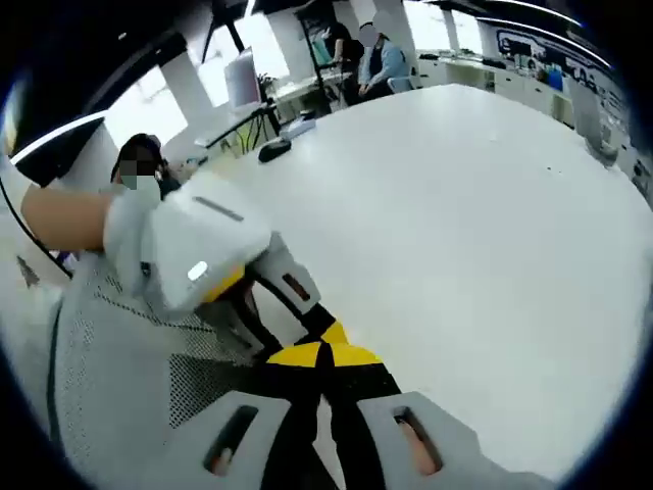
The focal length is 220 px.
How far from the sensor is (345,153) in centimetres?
45.1

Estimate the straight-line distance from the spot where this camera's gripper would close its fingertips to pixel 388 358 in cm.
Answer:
8.7

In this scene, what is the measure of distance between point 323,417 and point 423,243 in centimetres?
22.3

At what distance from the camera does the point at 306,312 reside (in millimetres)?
168

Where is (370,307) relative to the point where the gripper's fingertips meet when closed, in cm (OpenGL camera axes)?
(3.7, -1.1, -9.0)

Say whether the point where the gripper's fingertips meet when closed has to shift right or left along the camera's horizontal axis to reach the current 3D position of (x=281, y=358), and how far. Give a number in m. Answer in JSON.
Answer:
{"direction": "left", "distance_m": 0.031}

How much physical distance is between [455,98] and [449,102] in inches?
3.44

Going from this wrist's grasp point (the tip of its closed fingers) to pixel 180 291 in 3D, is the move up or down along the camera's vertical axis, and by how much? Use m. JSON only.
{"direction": "up", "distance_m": 0.036}

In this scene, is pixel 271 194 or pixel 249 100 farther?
pixel 249 100

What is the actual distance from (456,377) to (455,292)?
0.090 metres

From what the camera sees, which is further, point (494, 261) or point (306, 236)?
point (306, 236)

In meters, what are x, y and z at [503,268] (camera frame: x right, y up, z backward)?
(0.206, -0.028, -0.185)

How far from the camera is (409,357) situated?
0.171 meters

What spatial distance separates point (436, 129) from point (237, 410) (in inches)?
23.27

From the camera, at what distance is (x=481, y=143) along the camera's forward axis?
34.4 centimetres

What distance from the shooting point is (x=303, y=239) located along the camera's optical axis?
0.313 meters

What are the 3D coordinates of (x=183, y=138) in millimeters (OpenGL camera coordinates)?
(-2405, 1806, -2740)

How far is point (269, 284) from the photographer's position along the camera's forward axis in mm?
155

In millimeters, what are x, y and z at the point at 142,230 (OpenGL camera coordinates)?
(-85, 7, -73)

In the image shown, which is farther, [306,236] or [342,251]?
[306,236]

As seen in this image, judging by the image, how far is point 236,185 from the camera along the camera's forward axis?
528 mm

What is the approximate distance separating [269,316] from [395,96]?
915 millimetres

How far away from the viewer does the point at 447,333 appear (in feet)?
0.563

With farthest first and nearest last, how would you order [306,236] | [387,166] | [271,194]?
[271,194] → [387,166] → [306,236]

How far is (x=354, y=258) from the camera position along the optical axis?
0.867 ft

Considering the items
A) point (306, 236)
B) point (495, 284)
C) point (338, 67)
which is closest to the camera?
point (495, 284)

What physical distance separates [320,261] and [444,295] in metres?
0.156
